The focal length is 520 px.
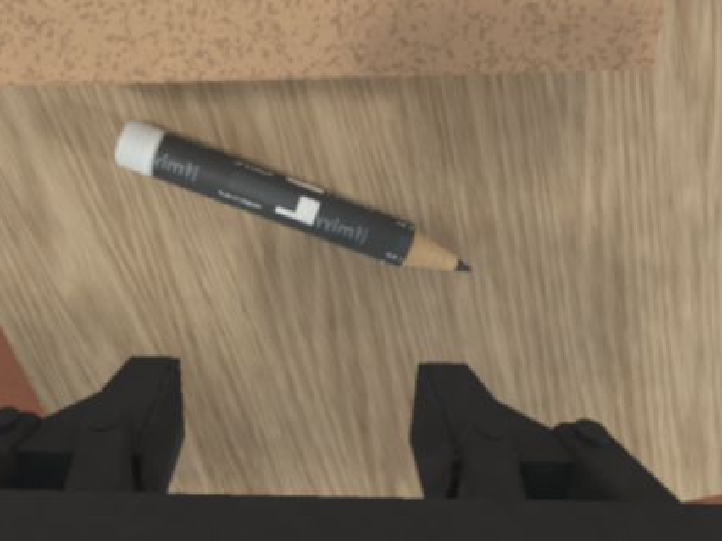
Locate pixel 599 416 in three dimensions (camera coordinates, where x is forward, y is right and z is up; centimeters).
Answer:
(24.4, 10.2, -6.2)

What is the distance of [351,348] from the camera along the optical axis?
8.78 inches

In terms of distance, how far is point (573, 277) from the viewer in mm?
217

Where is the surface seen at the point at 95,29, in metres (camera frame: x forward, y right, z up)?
(0.100, -0.056, 0.051)

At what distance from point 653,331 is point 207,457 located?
200 mm

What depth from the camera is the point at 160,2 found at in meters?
0.10

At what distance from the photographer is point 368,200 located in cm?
19.9

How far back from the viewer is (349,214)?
0.18 meters

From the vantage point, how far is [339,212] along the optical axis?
18.3 centimetres

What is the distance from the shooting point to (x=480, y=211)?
0.668 ft

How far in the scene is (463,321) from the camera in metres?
0.22

